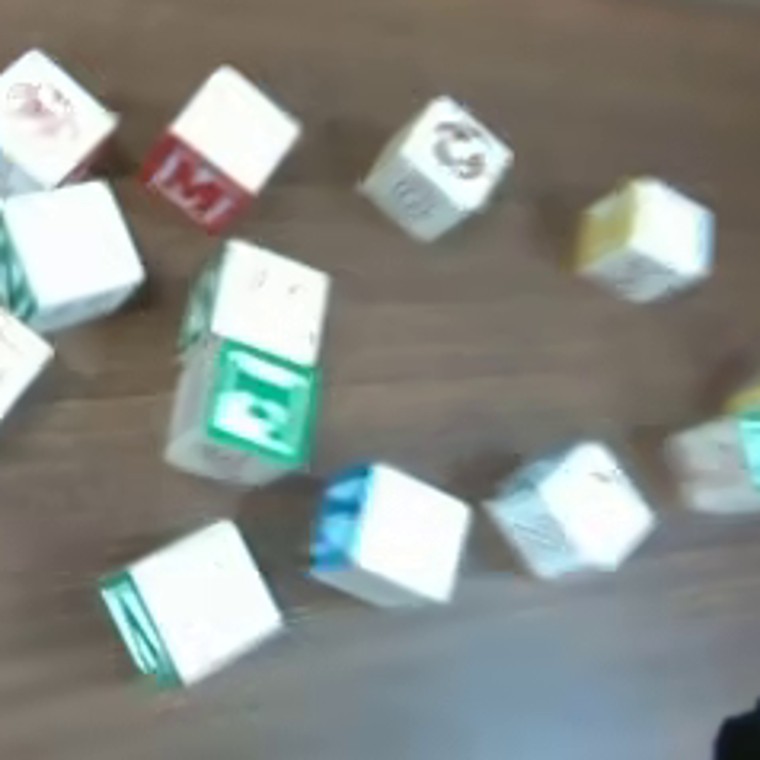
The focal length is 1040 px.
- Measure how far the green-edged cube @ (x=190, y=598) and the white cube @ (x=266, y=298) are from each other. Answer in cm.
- 8.7 centimeters
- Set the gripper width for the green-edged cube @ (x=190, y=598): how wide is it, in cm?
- 4.0 centimeters
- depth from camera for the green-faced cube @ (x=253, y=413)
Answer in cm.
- 28.0 centimeters
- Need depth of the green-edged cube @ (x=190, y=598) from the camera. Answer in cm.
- 25.9 centimeters
